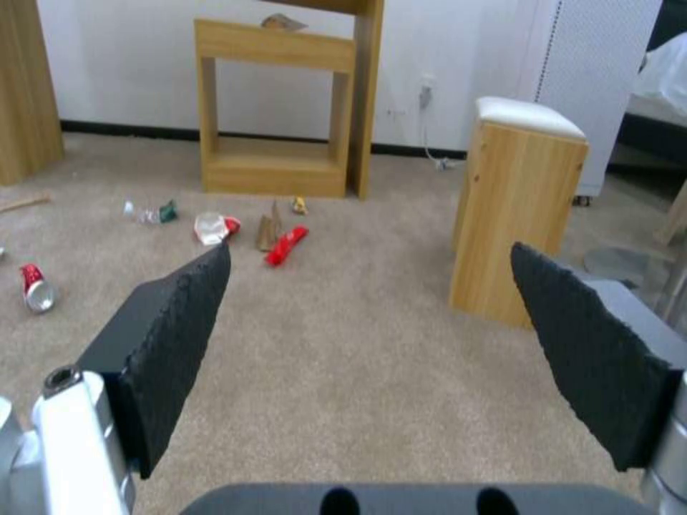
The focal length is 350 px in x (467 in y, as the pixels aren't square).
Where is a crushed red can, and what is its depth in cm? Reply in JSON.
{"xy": [39, 292], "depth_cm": 75.2}
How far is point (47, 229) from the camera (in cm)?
102.7
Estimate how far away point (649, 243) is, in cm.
149.6
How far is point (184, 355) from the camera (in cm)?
8.6
